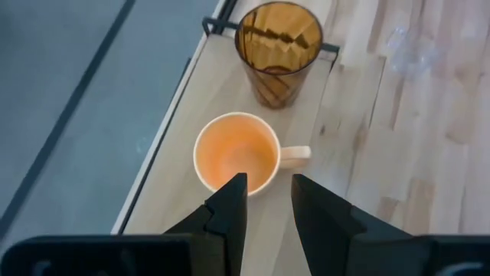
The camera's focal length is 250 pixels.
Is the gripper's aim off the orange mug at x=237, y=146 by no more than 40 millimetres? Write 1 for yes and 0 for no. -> 0
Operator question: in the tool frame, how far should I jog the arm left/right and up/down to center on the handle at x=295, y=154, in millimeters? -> 39 millimetres right, 47 millimetres down
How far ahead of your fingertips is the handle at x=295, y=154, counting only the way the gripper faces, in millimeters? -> around 143 millimetres
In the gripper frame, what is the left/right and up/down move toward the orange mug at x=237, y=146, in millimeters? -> 22 millimetres left, 53 millimetres down
